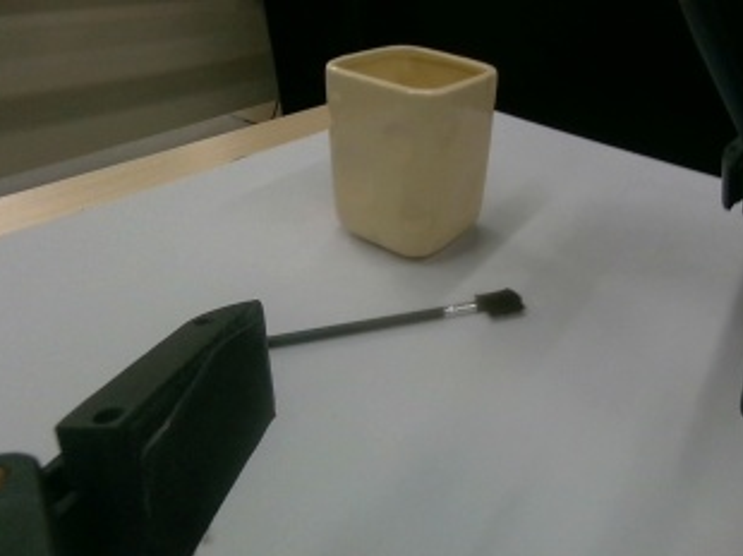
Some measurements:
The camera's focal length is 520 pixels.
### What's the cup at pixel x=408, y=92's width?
about 9.6 centimeters

